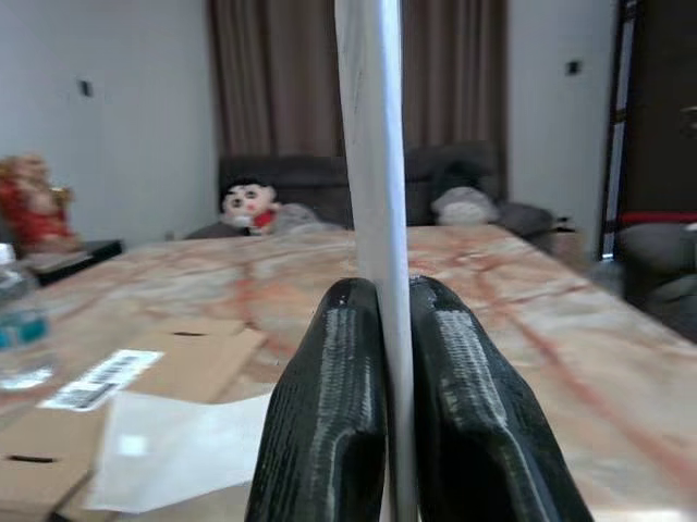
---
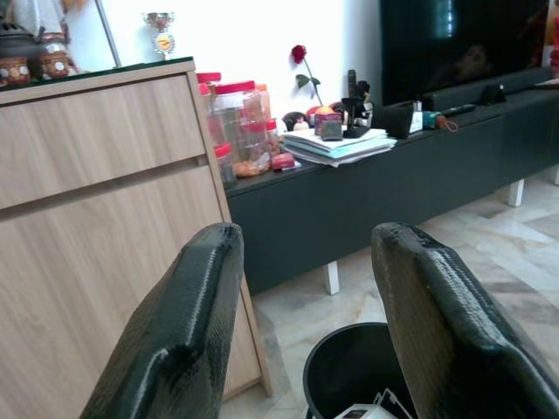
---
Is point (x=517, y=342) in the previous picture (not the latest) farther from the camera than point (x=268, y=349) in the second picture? No.
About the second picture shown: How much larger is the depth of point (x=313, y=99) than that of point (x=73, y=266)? 763 millimetres.
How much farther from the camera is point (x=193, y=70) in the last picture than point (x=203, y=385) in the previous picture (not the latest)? 299 millimetres.
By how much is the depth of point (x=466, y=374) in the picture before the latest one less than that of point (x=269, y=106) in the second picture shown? 1125 millimetres.
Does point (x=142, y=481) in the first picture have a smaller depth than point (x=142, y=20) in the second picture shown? Yes.
